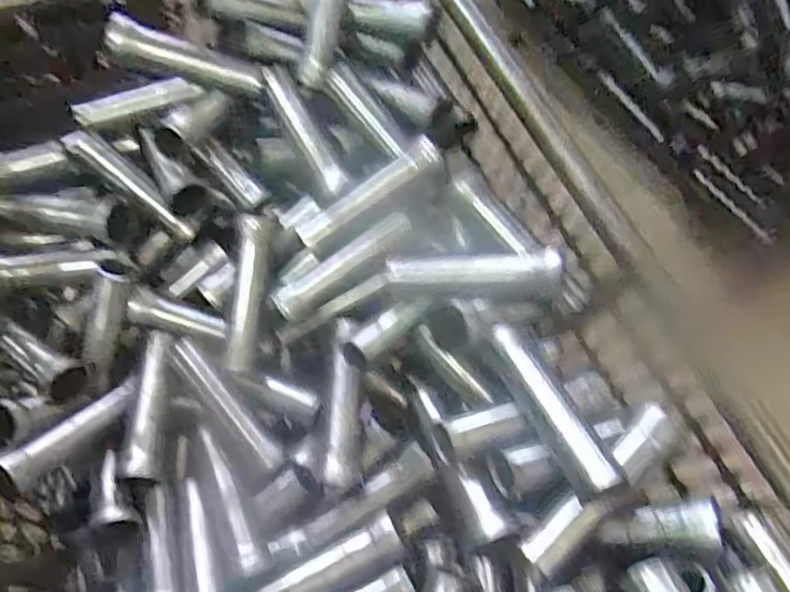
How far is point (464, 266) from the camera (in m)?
0.672
